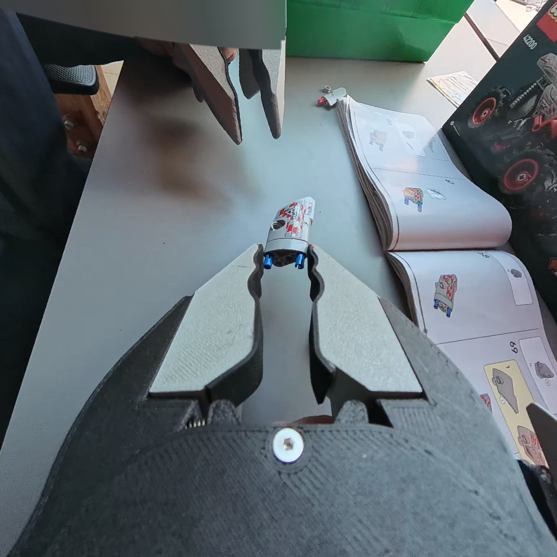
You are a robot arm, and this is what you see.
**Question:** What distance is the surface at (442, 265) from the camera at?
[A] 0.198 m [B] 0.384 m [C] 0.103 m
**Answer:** [A]

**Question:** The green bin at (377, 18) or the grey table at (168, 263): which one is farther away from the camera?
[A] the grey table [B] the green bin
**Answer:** [B]

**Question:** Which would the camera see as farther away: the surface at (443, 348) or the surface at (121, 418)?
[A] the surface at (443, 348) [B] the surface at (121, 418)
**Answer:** [A]

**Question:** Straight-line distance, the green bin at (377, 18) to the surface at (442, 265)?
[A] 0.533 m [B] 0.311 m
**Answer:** [B]

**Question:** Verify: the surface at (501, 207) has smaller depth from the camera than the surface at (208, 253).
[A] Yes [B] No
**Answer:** [B]

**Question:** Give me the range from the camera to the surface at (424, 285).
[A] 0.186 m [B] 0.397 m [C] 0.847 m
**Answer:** [A]

